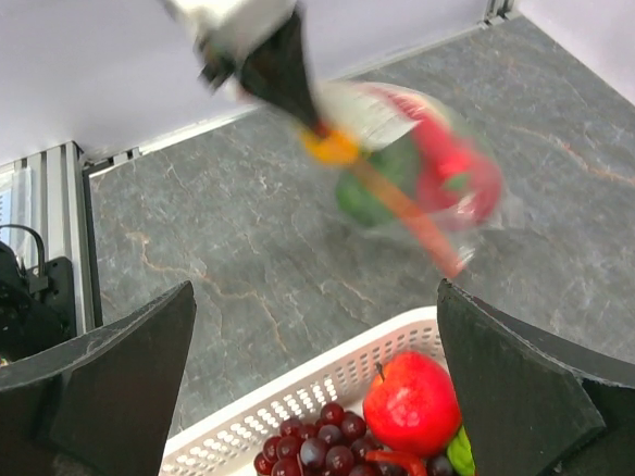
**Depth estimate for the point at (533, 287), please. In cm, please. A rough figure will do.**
approx. 43 centimetres

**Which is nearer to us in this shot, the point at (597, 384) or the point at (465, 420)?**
the point at (597, 384)

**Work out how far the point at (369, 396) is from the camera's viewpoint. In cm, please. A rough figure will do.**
approx. 34 centimetres

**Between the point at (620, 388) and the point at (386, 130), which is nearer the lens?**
the point at (620, 388)

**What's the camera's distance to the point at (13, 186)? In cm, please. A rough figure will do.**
approx. 61 centimetres

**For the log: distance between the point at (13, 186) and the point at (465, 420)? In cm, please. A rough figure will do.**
approx. 69 centimetres

